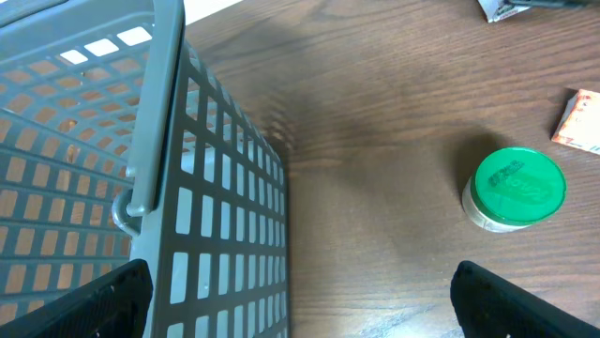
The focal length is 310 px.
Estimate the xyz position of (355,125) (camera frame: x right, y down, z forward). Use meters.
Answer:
(0.072, -0.059, 0.407)

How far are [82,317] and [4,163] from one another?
350 mm

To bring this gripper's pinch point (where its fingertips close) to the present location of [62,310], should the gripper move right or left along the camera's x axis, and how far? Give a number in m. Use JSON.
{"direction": "left", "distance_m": 0.050}

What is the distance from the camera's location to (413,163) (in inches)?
14.51

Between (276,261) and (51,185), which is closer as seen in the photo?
(276,261)

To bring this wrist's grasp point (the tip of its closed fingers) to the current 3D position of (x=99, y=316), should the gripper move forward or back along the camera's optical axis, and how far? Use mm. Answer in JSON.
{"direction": "back", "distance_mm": 22}

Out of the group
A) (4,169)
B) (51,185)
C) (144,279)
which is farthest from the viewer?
(51,185)

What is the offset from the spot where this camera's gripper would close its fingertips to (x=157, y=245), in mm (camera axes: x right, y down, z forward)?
(-62, -1, 36)

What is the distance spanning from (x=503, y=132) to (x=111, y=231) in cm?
50.1

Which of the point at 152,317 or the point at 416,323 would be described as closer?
the point at 152,317

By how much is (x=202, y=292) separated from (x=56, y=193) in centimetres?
27.8

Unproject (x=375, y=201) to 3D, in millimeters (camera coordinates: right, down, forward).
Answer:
(89, 39, 371)

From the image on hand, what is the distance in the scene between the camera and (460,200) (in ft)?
1.116

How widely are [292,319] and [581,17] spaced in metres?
0.489

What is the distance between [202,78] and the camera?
0.208 metres

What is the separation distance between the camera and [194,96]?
0.198m

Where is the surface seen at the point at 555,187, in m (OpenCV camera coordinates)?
(0.202, 0.014, 0.241)

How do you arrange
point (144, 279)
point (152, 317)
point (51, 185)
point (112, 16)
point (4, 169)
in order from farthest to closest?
1. point (51, 185)
2. point (4, 169)
3. point (112, 16)
4. point (152, 317)
5. point (144, 279)

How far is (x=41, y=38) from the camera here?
9.30 inches

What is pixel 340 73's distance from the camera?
17.19 inches

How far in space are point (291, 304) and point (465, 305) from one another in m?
0.317

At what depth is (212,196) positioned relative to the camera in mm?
202

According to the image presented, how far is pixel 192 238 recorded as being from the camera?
17.6 cm

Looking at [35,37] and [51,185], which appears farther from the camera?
[51,185]

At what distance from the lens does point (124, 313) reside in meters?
0.083

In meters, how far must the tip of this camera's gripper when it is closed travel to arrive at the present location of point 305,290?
0.298

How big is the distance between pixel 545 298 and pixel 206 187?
33.3 cm
